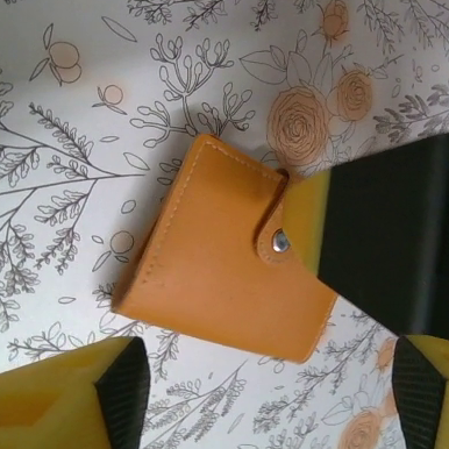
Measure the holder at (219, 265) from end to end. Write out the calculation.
True size ≈ 7.5 cm
Edge pixels: (204, 338), (288, 180)
Size in pixels = √((288 - 204)² + (338 - 180)²) = 179 px
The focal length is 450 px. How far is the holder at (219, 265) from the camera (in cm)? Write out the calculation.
Depth = focal length × true size / size in pixels = 450 × 7.5 / 179 = 18.9 cm
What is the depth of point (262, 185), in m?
0.188
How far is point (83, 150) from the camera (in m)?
0.159
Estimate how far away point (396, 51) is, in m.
0.252
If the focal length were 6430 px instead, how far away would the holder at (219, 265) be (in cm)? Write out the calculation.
Depth = focal length × true size / size in pixels = 6430 × 7.5 / 179 = 269.4 cm
